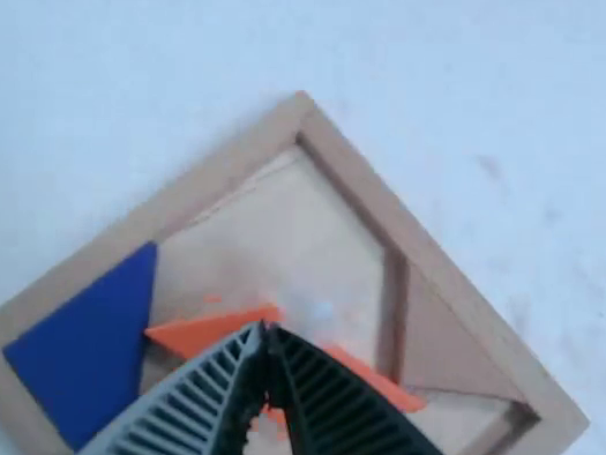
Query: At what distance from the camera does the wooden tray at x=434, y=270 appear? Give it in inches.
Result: 6.0 inches
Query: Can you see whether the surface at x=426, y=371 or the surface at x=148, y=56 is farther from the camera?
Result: The surface at x=148, y=56
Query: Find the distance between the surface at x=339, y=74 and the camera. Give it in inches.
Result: 6.7 inches
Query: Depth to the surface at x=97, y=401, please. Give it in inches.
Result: 5.2 inches
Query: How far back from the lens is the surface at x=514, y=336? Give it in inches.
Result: 5.8 inches
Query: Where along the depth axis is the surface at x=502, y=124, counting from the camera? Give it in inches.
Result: 6.6 inches
